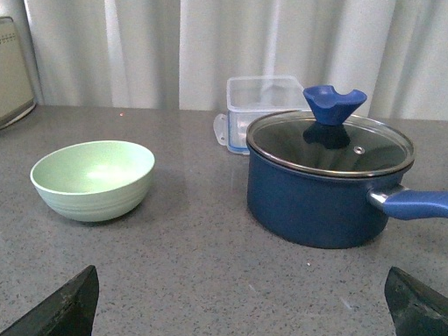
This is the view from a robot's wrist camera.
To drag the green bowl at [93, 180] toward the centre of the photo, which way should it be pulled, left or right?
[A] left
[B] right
[B]
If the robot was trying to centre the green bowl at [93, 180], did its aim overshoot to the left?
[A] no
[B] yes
[A]
